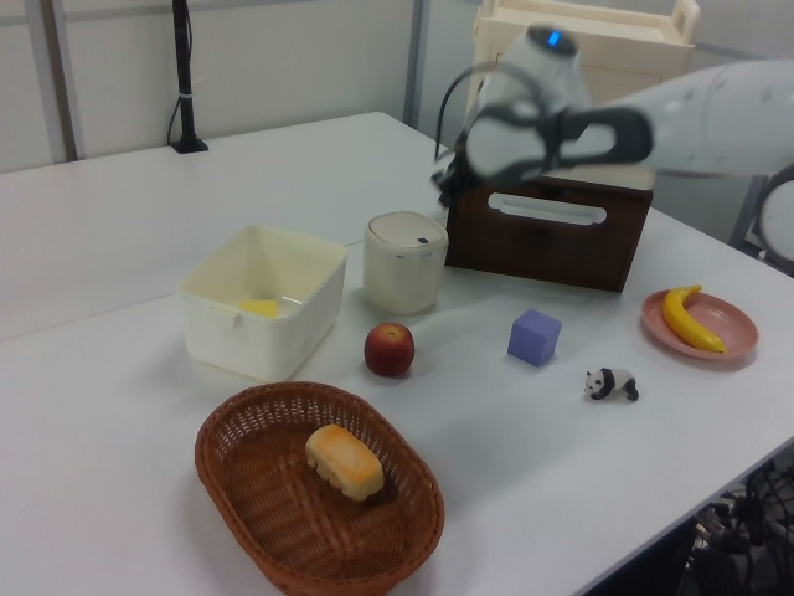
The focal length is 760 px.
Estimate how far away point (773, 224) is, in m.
0.625
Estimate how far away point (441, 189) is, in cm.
113.2
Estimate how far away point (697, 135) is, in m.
0.736
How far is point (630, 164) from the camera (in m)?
0.791
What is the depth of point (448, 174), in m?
1.130
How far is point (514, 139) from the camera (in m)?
0.875
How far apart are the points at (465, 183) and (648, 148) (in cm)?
41.5
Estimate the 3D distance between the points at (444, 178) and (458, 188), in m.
0.044
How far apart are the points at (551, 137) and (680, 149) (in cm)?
14.1
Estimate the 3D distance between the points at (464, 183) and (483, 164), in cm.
23.2
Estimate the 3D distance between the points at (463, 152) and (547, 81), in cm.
18.9
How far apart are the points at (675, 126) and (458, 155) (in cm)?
40.5
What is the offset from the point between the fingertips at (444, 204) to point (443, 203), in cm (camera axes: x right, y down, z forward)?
-0.3, 0.1, -2.2
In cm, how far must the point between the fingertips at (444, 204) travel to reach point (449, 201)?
2.5
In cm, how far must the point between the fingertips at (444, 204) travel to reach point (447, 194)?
7.2
